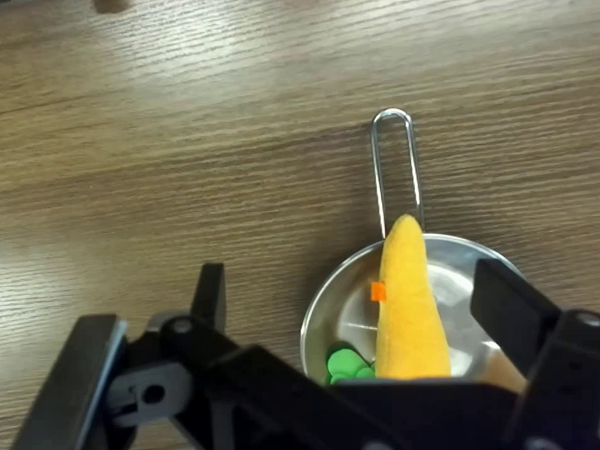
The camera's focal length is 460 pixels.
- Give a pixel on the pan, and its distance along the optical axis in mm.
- x=344, y=312, 292 millimeters
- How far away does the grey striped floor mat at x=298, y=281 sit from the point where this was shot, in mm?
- not in the image
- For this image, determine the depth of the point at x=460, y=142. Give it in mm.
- about 273 millimeters
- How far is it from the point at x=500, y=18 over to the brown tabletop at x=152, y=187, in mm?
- about 223 millimeters
